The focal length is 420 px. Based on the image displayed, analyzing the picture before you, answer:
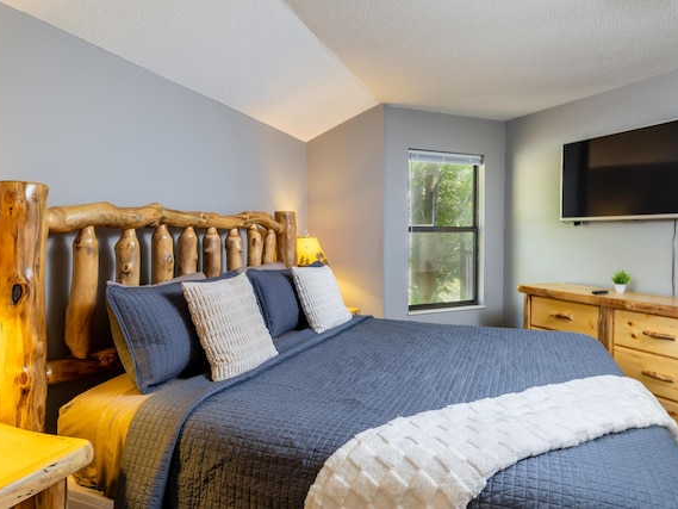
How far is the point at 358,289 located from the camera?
3.53 meters

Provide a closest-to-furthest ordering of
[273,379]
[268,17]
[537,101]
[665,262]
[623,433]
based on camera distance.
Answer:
[623,433]
[273,379]
[268,17]
[665,262]
[537,101]

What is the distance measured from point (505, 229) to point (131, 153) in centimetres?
314

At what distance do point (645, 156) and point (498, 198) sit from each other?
1.25 m

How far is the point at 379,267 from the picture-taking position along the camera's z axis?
11.1 ft

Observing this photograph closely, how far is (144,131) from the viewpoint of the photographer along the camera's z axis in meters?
2.05

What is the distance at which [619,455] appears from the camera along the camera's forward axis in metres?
0.98

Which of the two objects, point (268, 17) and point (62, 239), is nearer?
point (62, 239)

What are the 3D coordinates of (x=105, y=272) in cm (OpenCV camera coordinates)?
(-102, 8, 187)

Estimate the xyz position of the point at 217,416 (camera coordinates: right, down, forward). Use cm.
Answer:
(-36, 48, 127)

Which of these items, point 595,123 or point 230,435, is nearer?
point 230,435

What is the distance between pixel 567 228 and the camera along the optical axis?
336 centimetres

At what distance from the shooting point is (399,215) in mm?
3434

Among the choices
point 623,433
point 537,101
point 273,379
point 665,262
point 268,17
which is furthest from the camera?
point 537,101

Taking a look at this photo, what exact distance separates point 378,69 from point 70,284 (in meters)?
2.11

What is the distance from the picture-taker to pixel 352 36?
2.29 meters

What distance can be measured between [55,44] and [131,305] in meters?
1.07

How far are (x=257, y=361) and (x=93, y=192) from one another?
3.29ft

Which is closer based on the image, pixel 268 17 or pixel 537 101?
pixel 268 17

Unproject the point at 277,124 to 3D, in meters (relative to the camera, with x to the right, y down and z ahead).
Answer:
(-0.46, -0.97, 3.15)

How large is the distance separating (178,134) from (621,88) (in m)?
2.97

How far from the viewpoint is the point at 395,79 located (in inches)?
112

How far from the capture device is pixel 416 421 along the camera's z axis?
1151 millimetres
